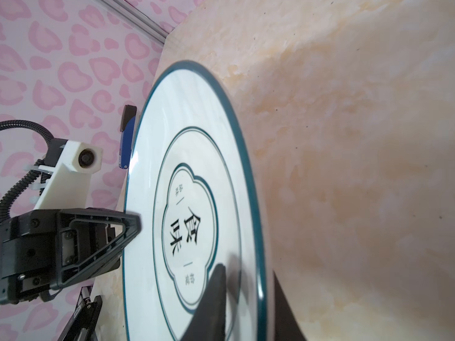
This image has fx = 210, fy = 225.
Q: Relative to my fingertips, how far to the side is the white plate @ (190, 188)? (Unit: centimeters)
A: From here, 3.1 cm left.
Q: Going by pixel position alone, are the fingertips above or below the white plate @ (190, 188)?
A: In the photo, the fingertips are below the white plate @ (190, 188).
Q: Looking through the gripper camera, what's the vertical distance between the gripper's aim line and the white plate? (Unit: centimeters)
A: That's 1.0 cm up, gripper frame.
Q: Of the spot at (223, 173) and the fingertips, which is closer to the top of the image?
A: The spot at (223, 173) is nearer the top of the image than the fingertips.
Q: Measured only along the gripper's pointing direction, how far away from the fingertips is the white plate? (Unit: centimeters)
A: About 5.1 cm along the axis.
